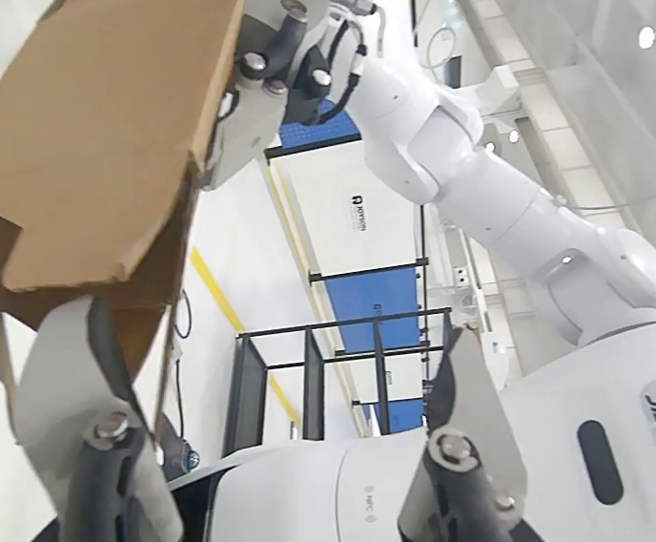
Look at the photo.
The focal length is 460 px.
**Estimate the camera's range to the spot at pixel (x=284, y=219). (Unit: meters) Number only.**
3.83

**What distance is the spot at pixel (x=257, y=199) from the camera at (meters)? Number only.**
3.20

**Does the spot at pixel (x=223, y=406) appear closer to the camera than the spot at pixel (x=215, y=173) in this picture? (yes/no)**
no

**Is the spot at pixel (x=268, y=360) further back in the scene than the spot at pixel (x=71, y=328)? (yes/no)**
yes

